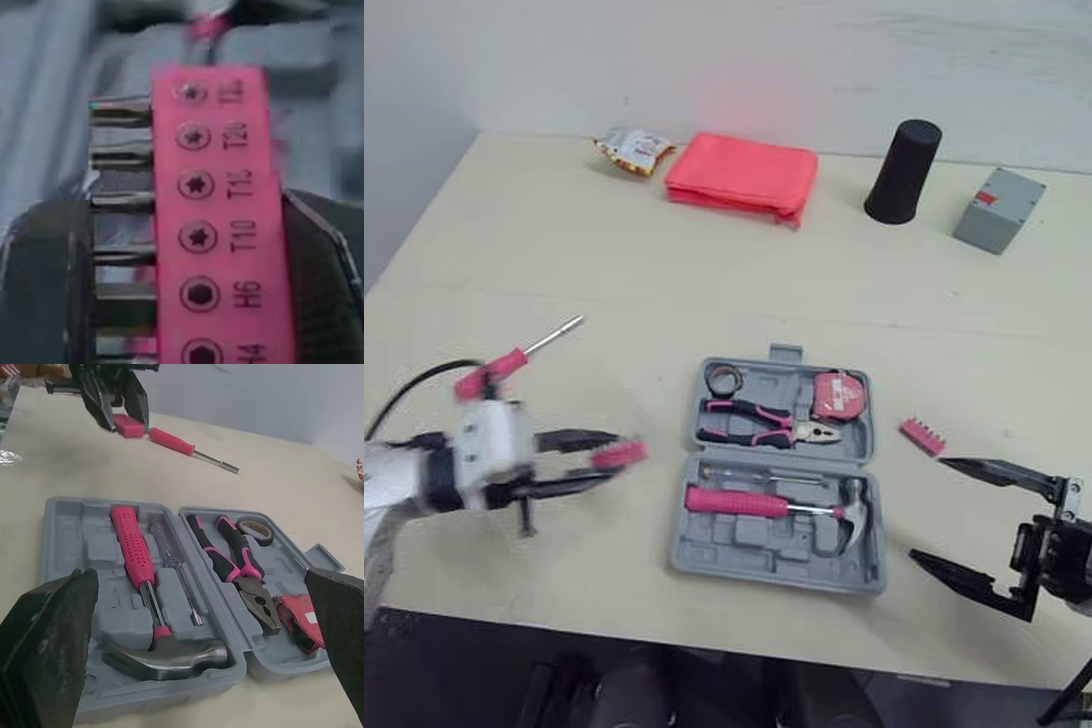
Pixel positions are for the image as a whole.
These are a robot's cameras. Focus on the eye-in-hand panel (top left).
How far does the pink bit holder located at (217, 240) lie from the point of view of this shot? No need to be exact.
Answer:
9 cm
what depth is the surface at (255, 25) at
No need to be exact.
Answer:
27 cm
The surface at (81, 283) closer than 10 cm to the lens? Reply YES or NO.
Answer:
YES
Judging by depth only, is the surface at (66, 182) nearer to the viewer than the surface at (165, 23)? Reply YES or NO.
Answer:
YES
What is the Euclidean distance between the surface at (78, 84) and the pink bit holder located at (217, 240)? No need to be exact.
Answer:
17 cm
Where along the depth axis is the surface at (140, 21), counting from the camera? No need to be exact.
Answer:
28 cm
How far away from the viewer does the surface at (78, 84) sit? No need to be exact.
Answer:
25 cm
